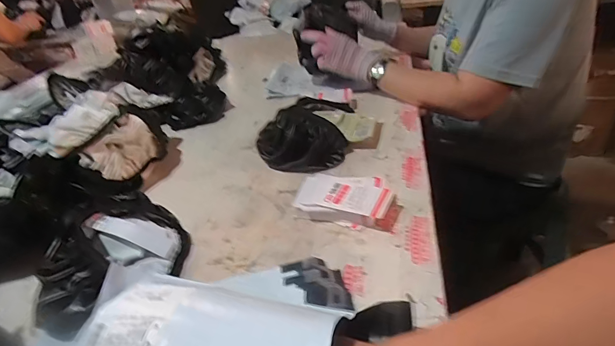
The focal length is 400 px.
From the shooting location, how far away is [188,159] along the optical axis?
2.328 feet

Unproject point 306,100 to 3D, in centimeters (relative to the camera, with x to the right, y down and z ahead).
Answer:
(-0.3, -13.9, 75.6)

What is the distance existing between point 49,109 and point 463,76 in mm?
860

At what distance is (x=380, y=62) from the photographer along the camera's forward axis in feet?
2.553

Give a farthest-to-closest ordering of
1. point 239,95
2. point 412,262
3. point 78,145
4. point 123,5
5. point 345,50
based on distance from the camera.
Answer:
point 123,5 > point 239,95 > point 345,50 > point 78,145 > point 412,262

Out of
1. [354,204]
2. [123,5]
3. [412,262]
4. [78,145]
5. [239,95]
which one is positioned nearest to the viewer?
[412,262]

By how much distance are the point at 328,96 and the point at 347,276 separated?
18.60 inches

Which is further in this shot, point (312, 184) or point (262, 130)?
point (262, 130)

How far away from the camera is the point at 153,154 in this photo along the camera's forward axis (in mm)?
655

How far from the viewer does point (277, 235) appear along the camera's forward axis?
1.643 ft

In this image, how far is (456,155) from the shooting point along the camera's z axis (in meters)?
0.916

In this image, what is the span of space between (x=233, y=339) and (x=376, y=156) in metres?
0.406

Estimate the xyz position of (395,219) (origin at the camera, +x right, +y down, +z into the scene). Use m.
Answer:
(0.111, 0.058, 0.496)

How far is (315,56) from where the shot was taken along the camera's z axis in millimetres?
838

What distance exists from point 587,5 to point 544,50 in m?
0.117

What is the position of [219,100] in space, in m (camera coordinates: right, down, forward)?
(-0.190, -0.157, 0.854)

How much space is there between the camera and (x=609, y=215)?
4.941 feet

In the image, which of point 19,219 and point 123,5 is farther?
point 123,5

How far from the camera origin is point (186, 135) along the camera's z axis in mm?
794

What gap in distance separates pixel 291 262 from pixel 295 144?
0.219m

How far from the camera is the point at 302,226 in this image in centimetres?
51.1

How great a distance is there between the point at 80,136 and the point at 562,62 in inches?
34.19
